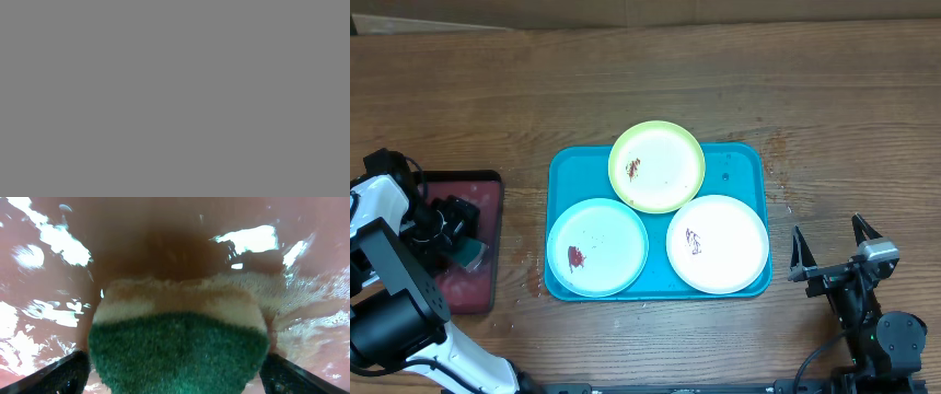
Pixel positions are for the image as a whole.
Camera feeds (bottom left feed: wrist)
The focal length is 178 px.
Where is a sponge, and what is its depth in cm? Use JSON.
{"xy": [177, 334], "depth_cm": 6.6}
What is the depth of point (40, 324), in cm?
8.2
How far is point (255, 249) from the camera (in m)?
0.06
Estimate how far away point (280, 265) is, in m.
0.07
